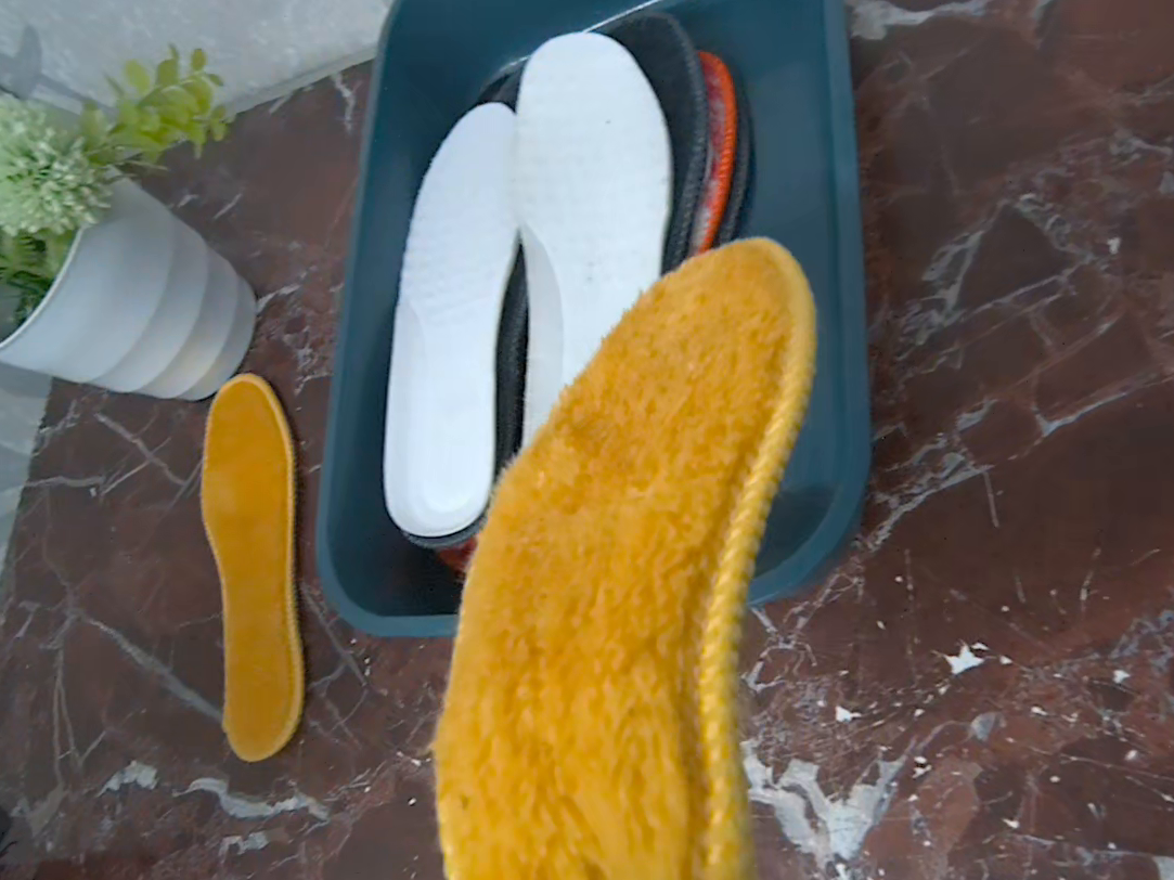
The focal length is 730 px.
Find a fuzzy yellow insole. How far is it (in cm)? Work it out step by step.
Pixel: (248, 450)
Endpoints: (243, 375), (259, 758)
Apparent size = sqrt((259 - 243)^2 + (758 - 375)^2) = 383 px
Physical size ≈ 23.4 cm
Depth = focal length * physical size / apparent size = 730 * 23.4 / 383 = 44.6 cm
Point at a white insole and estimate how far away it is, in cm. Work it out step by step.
Pixel: (465, 229)
Endpoints: (432, 537), (470, 111)
Apparent size = sqrt((470 - 432)^2 + (537 - 111)^2) = 428 px
Physical size ≈ 22.4 cm
Depth = focal length * physical size / apparent size = 730 * 22.4 / 428 = 38.2 cm
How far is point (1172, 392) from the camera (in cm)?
27.1
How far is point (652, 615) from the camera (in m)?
0.100
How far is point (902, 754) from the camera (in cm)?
27.9
